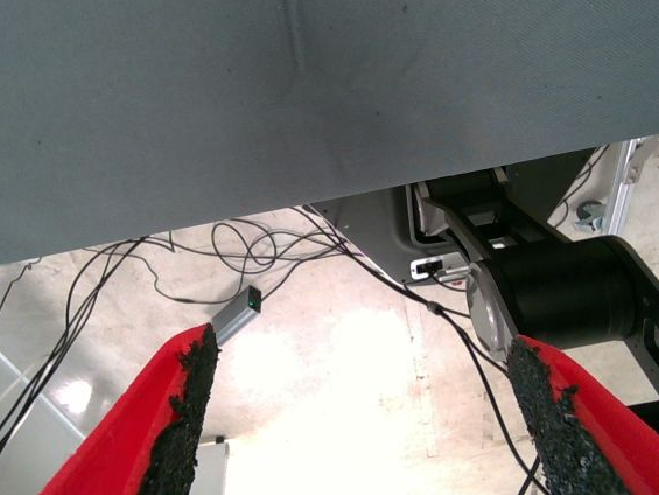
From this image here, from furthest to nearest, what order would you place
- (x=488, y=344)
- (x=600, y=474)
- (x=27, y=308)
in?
(x=27, y=308)
(x=488, y=344)
(x=600, y=474)

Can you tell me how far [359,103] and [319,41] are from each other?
34 millimetres

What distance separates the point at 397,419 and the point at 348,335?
614 millimetres

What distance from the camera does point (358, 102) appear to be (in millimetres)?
210

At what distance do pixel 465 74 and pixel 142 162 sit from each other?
15.9 cm

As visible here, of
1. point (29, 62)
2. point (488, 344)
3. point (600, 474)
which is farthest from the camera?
point (488, 344)

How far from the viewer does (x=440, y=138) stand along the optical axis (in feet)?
0.74

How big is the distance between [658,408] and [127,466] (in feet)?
1.58

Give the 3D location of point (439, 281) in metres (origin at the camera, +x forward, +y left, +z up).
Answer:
(1.058, -0.253, -0.079)

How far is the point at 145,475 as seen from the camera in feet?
0.20

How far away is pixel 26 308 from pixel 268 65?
1546 mm

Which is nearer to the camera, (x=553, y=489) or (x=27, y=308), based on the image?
(x=553, y=489)

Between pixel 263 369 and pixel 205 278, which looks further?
pixel 263 369

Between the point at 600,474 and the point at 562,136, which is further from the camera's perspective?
the point at 562,136

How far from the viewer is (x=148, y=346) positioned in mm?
1592

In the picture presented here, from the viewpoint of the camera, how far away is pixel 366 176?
0.23 meters

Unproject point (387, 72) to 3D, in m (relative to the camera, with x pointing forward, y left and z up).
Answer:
(0.203, -0.026, 0.079)

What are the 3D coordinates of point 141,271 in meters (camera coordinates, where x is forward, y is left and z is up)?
(1.387, 0.579, -0.073)

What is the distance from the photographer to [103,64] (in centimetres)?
18.9

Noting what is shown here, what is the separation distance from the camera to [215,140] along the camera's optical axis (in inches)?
8.47

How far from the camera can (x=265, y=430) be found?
6.487ft

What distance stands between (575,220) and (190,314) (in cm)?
124.9

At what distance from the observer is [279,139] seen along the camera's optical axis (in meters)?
0.22
